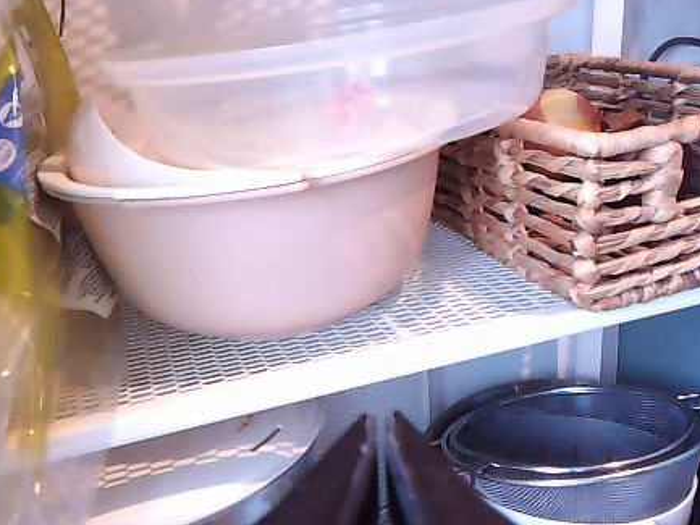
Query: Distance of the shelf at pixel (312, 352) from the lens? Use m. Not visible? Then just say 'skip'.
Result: 0.447
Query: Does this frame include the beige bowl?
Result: yes
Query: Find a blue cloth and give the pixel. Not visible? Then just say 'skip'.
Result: skip
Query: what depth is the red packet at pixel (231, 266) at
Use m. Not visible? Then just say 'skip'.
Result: skip
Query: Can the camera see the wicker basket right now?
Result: yes
